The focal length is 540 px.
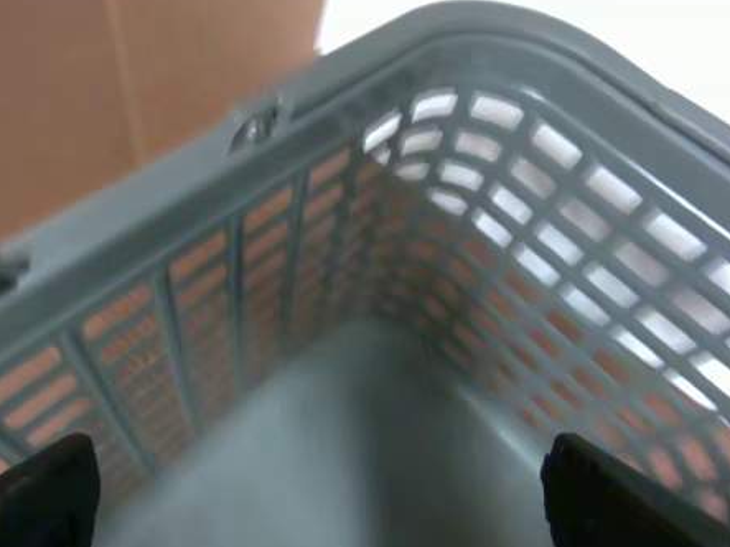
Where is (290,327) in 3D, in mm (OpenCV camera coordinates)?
(-48, 34, 341)

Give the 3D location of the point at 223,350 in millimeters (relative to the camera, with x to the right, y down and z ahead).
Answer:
(-75, 41, 278)

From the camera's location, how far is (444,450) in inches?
15.54

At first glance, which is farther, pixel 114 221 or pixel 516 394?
pixel 516 394

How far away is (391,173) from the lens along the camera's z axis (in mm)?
284

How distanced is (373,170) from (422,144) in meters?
0.030

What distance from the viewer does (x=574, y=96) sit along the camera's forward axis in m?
0.241

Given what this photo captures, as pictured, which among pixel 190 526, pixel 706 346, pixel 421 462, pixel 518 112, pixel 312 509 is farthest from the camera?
pixel 421 462

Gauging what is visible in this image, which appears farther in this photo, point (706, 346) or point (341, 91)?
point (706, 346)

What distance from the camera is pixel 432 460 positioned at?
38.9cm

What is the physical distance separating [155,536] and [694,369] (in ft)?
1.047

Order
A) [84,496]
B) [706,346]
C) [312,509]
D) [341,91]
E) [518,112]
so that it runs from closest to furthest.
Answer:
[84,496]
[341,91]
[518,112]
[706,346]
[312,509]

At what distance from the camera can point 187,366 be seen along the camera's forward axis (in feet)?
0.834

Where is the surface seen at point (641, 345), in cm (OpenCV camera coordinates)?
(14.6, 3.8, 29.6)

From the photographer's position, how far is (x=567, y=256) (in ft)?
0.952

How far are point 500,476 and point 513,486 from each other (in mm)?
11

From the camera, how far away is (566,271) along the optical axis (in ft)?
0.974

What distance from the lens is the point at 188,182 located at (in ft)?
0.556

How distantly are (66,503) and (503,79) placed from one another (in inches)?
9.17

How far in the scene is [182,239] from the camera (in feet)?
0.596

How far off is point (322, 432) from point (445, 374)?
0.348ft

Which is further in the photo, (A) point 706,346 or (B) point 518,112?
(A) point 706,346

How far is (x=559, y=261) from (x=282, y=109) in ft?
0.581
